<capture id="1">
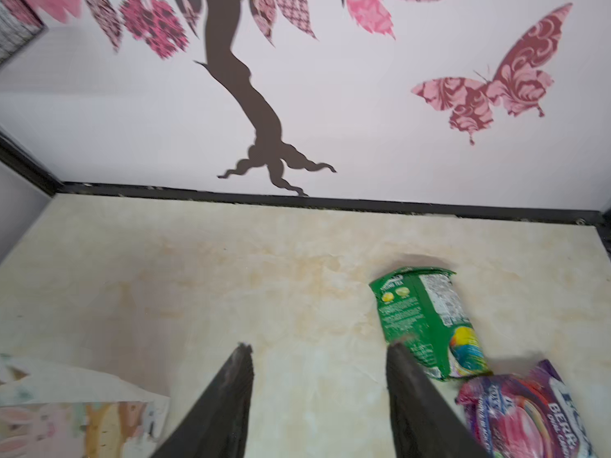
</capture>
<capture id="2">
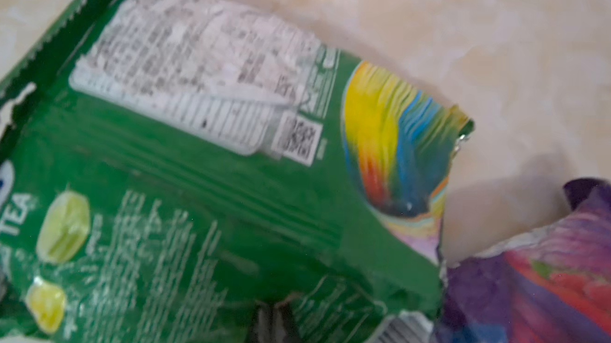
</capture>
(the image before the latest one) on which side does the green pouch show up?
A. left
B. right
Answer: B. right
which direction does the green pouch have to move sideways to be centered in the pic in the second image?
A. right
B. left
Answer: A. right
